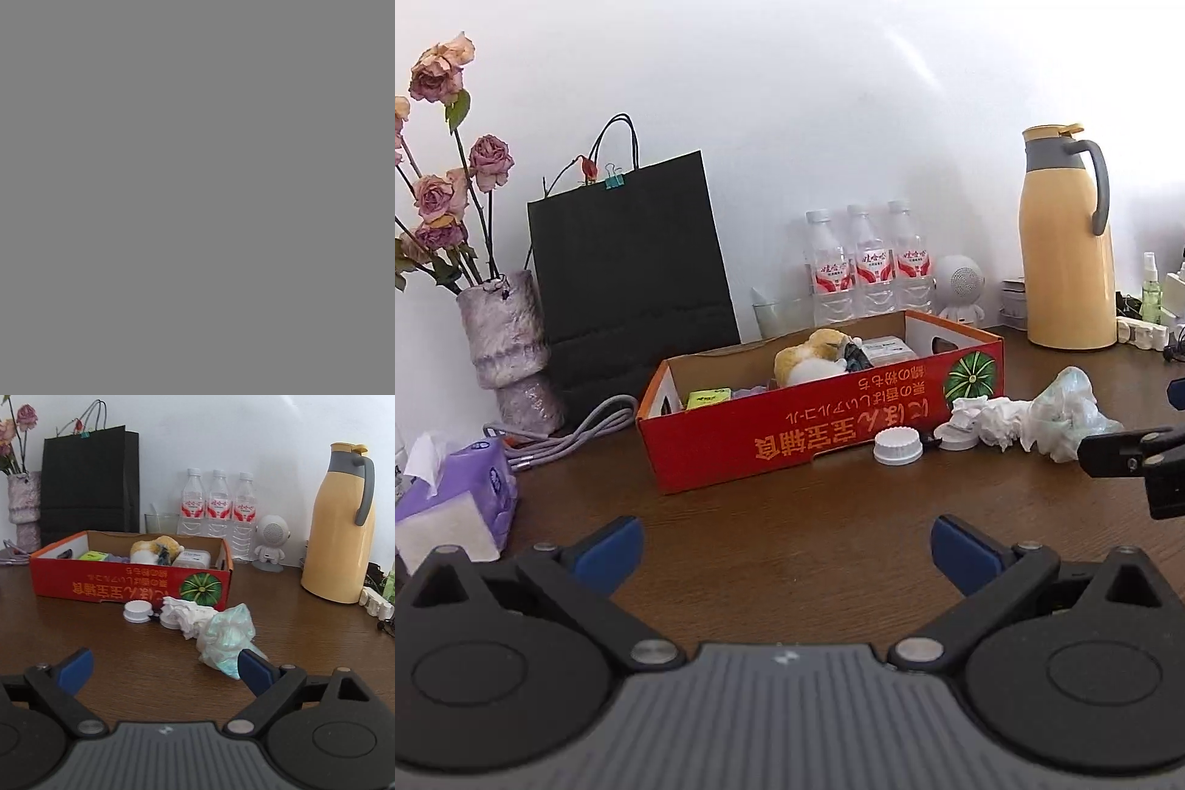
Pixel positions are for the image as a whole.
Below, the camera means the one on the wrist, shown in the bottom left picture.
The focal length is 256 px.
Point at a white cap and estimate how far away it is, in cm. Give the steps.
Position in the image: (137, 612)
Edge pixels: (123, 612), (153, 612)
Apparent size = 153 - 123 = 30 px
Physical size ≈ 4.1 cm
Depth = focal length · physical size / apparent size = 256 · 4.1 / 30 = 35.0 cm
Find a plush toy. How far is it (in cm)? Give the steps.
Position in the image: (156, 549)
Edge pixels: (130, 548), (182, 551)
Apparent size = √((182 - 130)² + (551 - 548)²) = 52 px
Physical size ≈ 10.5 cm
Depth = focal length · physical size / apparent size = 256 · 10.5 / 52 = 51.7 cm
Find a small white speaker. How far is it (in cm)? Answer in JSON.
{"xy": [268, 543], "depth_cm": 55.5}
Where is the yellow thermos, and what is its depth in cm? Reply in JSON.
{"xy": [341, 536], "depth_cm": 37.3}
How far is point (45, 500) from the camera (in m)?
0.581
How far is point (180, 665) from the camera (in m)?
0.260
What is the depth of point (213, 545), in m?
0.534
